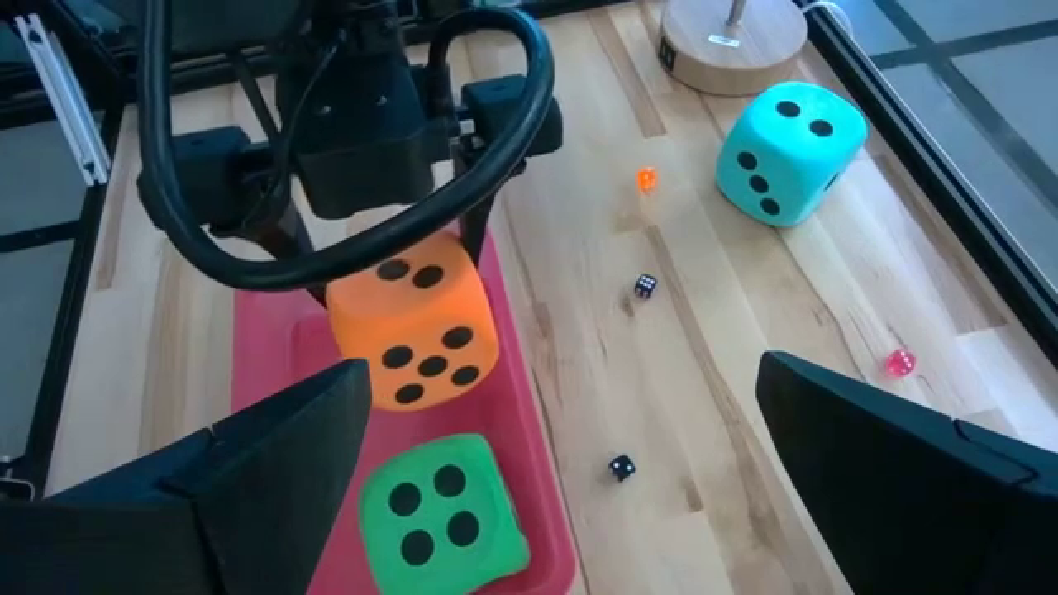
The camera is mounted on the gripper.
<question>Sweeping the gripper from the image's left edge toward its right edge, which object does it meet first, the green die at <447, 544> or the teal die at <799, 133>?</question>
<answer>The green die</answer>
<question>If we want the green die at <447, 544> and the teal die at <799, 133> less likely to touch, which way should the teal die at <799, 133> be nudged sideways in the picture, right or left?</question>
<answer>Right</answer>
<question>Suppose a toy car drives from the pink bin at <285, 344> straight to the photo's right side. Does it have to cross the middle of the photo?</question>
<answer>Yes</answer>
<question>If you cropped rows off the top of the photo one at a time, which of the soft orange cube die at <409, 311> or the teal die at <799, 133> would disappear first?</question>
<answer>The teal die</answer>
